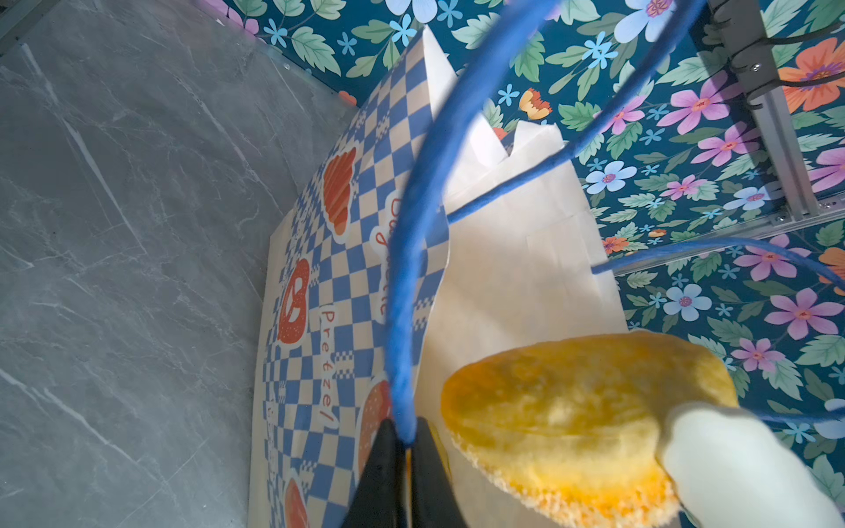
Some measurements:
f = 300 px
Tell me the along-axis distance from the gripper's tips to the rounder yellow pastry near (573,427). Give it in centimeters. 0.6 cm ahead.
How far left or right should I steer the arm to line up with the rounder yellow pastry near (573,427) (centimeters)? About 5.8 cm right.
